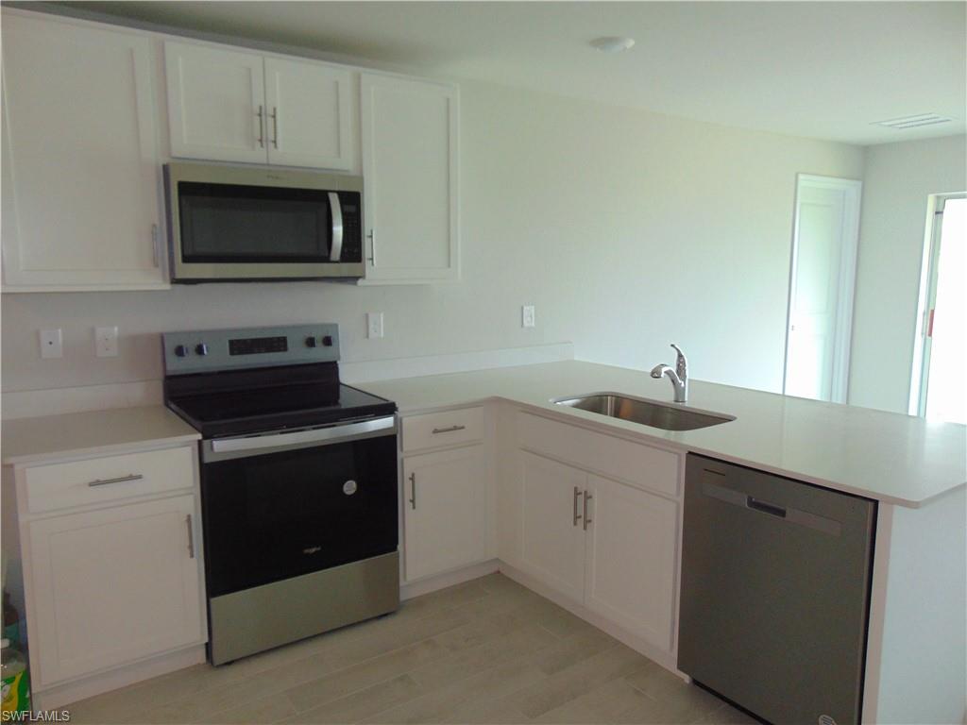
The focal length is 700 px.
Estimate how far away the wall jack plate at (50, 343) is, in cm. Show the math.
Endpoints: (50, 329), (50, 358)
Real span ≈ 11.4 cm
Span in pixels = 358 − 329 = 29 px
Distance = focal length × real span / span in pixels = 700 × 11.4 / 29 = 275.2 cm
